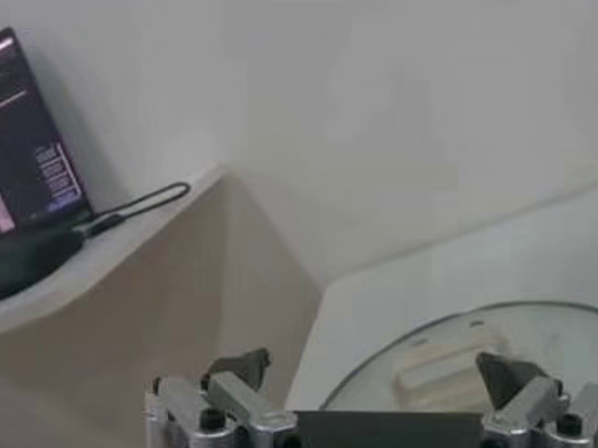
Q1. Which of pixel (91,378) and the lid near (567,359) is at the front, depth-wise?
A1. The lid near (567,359).

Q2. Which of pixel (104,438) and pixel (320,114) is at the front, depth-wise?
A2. Pixel (320,114).

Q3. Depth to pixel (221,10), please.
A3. 25.4 in.

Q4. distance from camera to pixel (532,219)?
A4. 24.0 in.

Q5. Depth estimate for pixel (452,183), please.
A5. 25.8 in.

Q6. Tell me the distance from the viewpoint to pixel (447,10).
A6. 23.0 in.

